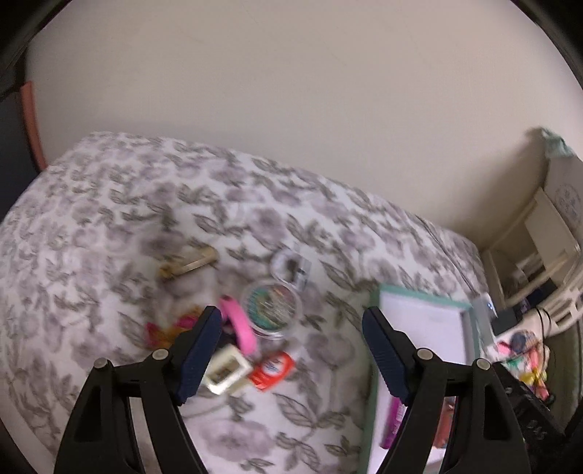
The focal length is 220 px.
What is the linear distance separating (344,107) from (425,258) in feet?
1.124

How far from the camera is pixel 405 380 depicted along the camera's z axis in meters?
0.064

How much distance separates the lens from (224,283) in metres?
0.281

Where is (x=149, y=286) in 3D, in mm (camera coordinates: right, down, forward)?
(-186, 47, 252)

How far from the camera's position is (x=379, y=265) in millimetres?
356

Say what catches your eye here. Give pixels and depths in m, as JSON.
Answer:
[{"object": "smartwatch", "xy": [292, 266], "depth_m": 0.319}, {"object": "tray", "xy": [419, 321], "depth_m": 0.304}, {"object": "cream block", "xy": [224, 370], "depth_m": 0.199}, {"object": "gold clip", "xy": [188, 261], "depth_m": 0.267}, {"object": "pink strip", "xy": [239, 325], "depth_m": 0.209}, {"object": "orange-red tube", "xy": [272, 370], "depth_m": 0.213}]

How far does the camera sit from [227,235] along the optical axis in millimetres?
328

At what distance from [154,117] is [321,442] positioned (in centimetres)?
74.2

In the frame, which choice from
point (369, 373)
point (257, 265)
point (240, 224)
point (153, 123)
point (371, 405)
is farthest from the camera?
point (153, 123)

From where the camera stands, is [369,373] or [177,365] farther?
[369,373]

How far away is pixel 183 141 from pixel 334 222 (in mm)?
413

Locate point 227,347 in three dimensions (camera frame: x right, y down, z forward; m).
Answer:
(-0.064, 0.099, 0.208)

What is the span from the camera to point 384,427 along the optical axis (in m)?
0.199

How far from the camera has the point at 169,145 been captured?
1.455 feet

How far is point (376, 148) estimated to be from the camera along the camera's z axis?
415mm

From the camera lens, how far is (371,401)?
0.207 metres

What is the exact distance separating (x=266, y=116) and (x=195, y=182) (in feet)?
0.670

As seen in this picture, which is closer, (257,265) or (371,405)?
(371,405)
